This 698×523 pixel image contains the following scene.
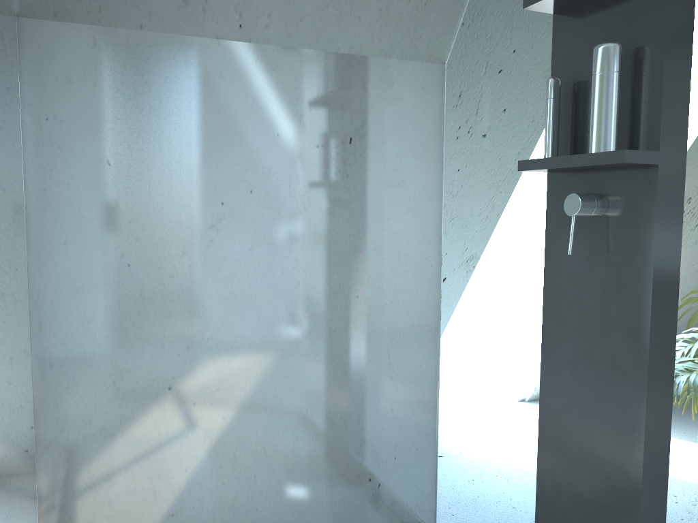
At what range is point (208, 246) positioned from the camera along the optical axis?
4.61ft

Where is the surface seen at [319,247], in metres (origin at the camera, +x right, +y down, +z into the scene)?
(-0.07, -0.03, 1.51)

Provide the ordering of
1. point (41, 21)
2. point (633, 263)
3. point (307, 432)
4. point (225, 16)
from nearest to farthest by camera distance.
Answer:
point (633, 263)
point (41, 21)
point (225, 16)
point (307, 432)

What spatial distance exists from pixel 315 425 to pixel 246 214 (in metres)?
0.57

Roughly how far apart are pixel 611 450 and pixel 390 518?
0.80 m

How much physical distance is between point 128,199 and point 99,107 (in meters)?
0.20

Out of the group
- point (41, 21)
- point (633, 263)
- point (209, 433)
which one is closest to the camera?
point (633, 263)

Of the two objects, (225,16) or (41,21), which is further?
(225,16)

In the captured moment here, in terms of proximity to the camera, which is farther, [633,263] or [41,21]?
[41,21]

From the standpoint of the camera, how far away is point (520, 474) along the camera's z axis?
1.36 meters

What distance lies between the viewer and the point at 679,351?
978mm

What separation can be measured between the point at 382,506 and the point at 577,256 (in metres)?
0.93

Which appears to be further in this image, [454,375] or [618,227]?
[454,375]

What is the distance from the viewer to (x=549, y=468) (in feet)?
3.88

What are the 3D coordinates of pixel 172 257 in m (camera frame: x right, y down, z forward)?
(-0.40, -0.01, 1.38)

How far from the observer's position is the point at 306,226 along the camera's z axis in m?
1.49

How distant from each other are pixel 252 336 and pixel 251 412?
0.19m

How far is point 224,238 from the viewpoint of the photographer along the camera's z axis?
142cm

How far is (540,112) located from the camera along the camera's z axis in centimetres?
127

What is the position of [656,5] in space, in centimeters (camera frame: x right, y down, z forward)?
(47, -39, 93)

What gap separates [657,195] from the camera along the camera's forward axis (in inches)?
36.9

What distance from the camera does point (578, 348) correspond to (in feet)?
3.61

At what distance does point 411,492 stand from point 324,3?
4.23 feet
